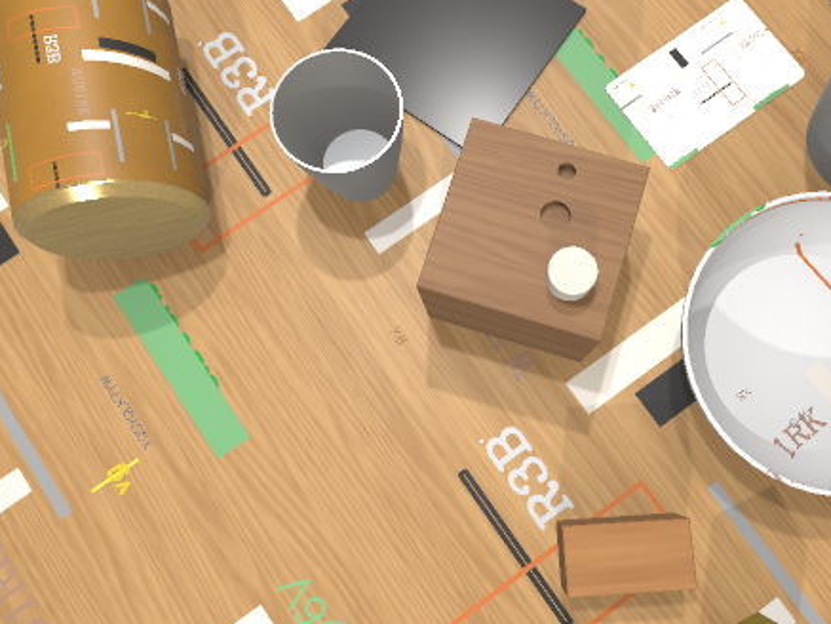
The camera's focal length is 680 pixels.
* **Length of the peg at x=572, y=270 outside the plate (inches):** 0.4 inches
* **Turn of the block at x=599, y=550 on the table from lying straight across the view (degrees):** 3°
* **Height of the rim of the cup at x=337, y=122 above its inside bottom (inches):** 2.0 inches
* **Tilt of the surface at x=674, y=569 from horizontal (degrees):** 0°
